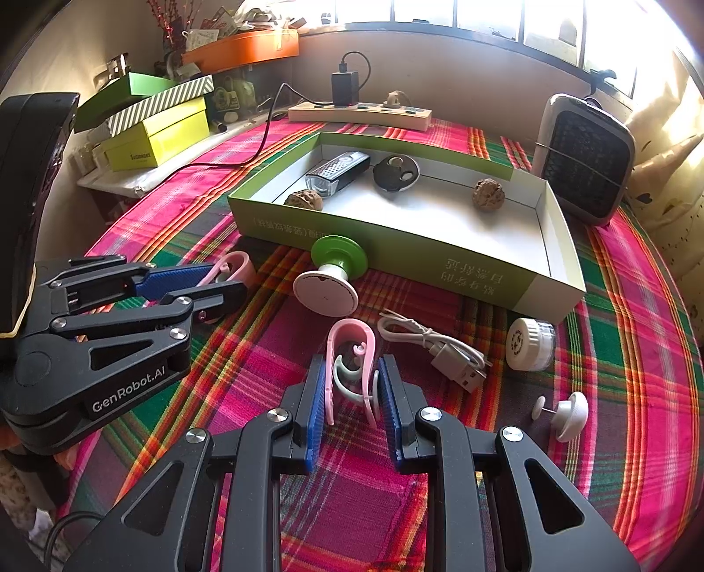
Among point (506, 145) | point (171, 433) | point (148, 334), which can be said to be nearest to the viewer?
point (148, 334)

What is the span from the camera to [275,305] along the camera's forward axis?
0.154 meters

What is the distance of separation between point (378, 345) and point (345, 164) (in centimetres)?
16.2

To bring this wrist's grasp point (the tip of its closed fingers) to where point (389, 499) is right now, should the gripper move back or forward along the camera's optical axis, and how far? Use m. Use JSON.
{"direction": "back", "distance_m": 0.040}

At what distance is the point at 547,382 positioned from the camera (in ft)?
0.379

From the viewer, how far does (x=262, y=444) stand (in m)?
0.065

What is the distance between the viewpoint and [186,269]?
13.9cm

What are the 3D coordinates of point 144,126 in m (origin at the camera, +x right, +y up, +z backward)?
(-0.340, 0.281, -0.285)

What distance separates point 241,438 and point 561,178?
333mm

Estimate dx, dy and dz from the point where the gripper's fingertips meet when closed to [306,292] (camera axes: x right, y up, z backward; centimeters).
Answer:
(-2.3, 3.8, -0.6)

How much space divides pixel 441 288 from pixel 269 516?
0.475 feet

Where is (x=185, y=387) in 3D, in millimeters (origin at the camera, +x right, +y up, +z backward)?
(-89, -50, -121)

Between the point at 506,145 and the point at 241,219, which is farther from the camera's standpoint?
the point at 506,145

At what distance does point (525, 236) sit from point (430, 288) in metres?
0.111

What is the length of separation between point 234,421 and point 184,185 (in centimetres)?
30.1

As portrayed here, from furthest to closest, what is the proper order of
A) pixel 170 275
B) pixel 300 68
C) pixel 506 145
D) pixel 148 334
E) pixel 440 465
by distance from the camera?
pixel 300 68 > pixel 506 145 > pixel 170 275 > pixel 148 334 > pixel 440 465

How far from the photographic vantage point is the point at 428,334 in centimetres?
12.4

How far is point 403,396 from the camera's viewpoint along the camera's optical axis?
0.088m

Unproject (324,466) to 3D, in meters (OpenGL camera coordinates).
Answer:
(-0.011, -0.073, -0.100)

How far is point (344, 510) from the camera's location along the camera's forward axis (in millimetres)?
87

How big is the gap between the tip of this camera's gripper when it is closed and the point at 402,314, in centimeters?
4.3

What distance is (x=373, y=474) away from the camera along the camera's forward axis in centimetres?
9.7

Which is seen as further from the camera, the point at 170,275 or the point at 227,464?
the point at 170,275

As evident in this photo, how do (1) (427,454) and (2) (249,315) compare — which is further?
(2) (249,315)

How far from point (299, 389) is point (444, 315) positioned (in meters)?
0.091

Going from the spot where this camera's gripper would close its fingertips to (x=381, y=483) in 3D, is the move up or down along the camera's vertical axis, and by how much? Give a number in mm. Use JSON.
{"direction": "down", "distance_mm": 43}

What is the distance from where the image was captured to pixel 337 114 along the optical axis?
38.8cm
